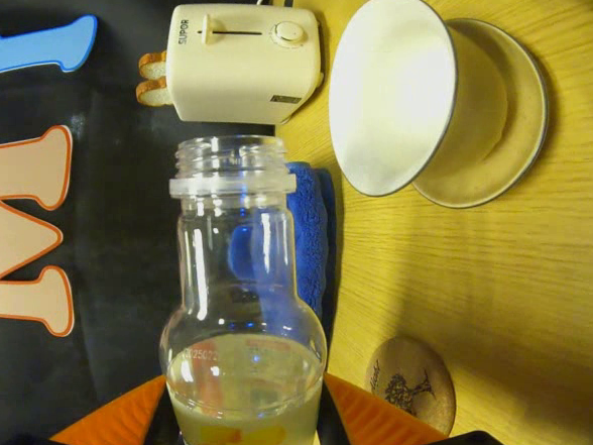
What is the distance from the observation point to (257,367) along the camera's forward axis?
84mm

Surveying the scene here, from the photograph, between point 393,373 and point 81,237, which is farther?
point 81,237

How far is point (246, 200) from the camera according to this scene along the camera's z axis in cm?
8.6

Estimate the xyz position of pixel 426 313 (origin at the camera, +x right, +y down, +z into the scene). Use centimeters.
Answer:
(7.4, 5.5, 16.3)

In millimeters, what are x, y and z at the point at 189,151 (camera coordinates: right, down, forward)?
(-29, -23, 85)

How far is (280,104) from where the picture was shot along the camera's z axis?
0.342 meters

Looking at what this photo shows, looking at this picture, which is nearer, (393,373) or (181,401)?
(181,401)

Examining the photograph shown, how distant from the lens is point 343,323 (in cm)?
25.6

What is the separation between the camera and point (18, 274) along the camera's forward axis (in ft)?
1.200

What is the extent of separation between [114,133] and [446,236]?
0.495 meters

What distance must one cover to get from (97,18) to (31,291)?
0.599 m

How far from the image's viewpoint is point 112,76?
443mm

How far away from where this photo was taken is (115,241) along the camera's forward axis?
438mm

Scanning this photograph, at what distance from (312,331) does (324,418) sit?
4.3 centimetres

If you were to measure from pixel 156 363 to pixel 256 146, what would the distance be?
51.4 centimetres

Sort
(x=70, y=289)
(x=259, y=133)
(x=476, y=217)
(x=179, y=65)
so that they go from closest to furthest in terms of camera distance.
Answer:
1. (x=476, y=217)
2. (x=179, y=65)
3. (x=70, y=289)
4. (x=259, y=133)

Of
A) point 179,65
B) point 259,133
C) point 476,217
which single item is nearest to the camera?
point 476,217

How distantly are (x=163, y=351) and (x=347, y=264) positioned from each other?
0.193 meters

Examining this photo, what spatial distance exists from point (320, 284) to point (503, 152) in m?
0.180

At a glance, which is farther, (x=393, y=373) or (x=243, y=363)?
(x=393, y=373)

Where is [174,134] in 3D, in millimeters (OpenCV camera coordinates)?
(-189, -164, 475)

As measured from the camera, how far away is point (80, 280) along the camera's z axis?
414 millimetres

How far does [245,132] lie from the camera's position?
517 mm
